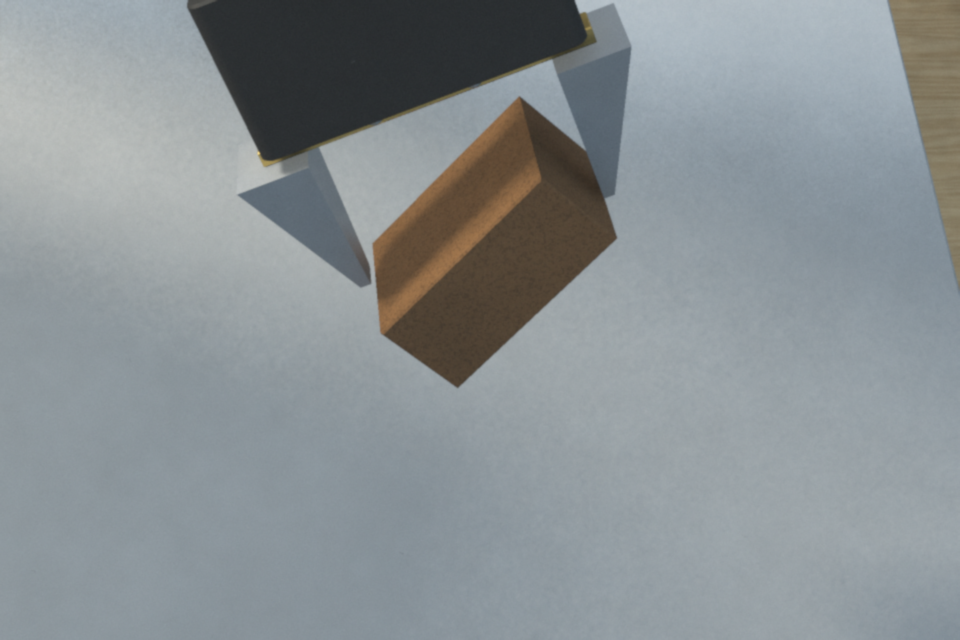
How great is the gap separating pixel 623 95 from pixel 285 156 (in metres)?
0.112

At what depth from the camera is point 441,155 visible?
839 mm

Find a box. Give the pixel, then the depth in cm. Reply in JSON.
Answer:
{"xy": [489, 244], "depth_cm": 57.6}

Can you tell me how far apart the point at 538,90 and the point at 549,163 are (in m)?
0.287

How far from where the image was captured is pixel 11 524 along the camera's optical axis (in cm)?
72.9

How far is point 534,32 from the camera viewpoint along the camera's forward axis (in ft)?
1.811

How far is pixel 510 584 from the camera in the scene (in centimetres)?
74.8

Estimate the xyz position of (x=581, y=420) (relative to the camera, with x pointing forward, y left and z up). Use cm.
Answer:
(78.7, -4.5, -4.5)

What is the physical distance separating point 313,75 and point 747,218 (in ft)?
1.138

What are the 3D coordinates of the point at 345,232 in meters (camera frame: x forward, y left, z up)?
(0.595, 0.045, 0.029)

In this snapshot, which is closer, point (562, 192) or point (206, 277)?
point (562, 192)

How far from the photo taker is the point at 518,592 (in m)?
0.747

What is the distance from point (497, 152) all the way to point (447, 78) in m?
0.051

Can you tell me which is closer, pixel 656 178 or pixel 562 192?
pixel 562 192

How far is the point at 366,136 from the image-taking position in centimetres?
83.8

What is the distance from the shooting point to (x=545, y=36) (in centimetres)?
55.3

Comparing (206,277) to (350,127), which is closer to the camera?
(350,127)

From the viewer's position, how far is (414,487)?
0.762 metres
